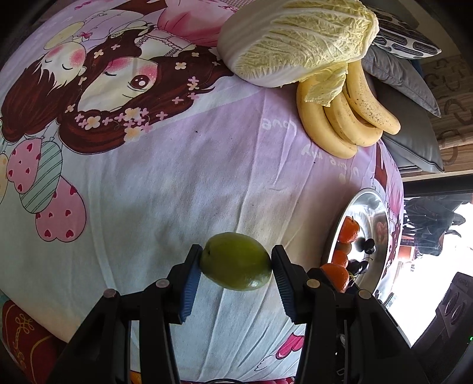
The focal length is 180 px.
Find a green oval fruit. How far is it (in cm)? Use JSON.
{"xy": [236, 261], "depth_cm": 10.3}
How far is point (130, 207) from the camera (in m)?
0.137
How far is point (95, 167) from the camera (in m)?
0.124
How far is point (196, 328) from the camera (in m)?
0.152
